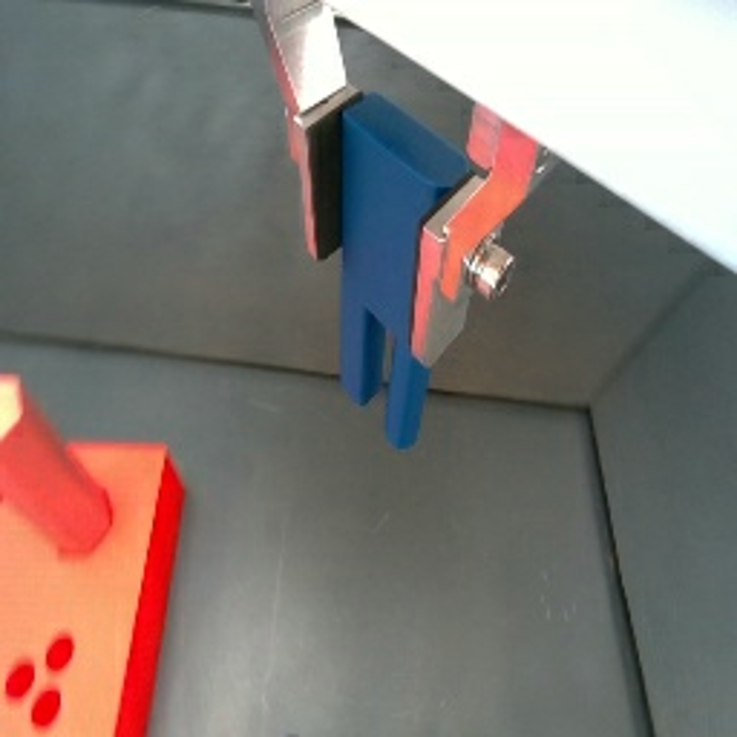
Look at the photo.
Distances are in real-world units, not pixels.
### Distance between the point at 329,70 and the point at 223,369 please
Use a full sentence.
The actual distance between the point at 329,70 and the point at 223,369 is close to 0.300 m.

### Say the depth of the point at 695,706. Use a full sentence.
From the lens, the point at 695,706 is about 0.272 m away.

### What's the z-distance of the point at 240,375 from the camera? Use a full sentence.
The camera is separated from the point at 240,375 by 0.393 m.

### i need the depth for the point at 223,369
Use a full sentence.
Relative to the camera, the point at 223,369 sits at a depth of 0.395 m.

